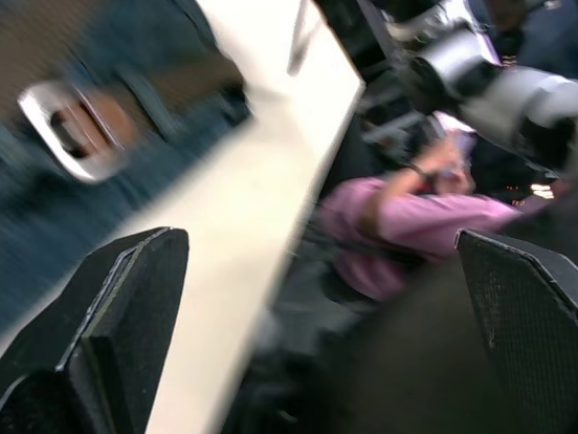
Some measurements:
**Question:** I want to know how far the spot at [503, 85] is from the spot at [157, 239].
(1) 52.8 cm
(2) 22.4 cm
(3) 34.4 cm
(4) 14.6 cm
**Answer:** (3)

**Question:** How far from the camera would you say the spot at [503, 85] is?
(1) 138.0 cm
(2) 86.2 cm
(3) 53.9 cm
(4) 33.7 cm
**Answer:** (4)

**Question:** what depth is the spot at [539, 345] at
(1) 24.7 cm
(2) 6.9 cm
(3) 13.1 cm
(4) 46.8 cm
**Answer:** (2)

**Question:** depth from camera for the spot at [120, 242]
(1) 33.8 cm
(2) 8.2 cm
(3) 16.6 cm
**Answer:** (2)

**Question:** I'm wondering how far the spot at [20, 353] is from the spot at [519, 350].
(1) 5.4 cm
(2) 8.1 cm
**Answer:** (2)

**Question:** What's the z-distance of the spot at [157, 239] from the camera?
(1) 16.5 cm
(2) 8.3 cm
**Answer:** (2)

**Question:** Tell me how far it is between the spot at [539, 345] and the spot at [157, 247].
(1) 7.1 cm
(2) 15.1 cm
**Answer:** (1)

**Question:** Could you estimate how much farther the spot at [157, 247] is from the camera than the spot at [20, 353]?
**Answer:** 2.4 cm.

